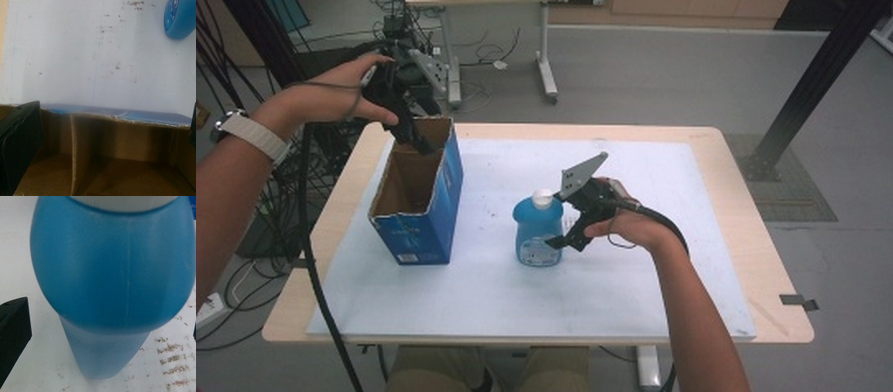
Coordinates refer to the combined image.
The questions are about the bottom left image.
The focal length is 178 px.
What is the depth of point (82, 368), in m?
0.140
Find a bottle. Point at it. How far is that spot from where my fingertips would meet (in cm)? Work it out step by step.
Where the fingertips would meet: pixel (109, 304), depth ≈ 11.2 cm
Bottle: pixel (114, 269), depth ≈ 3.9 cm
Ahead = object depth - fingertip depth = 3.9 - 11.2 = -7.3 cm
Right of the fingertips ≈ -0.5 cm
Down from the fingertips ≈ -1.2 cm
Straight-line distance = √(ahead² + right² + down²) = √((-7.3)² + (-0.5)² + (-1.2)²) = 7.4 cm
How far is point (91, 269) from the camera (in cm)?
3.9
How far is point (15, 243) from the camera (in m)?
0.262
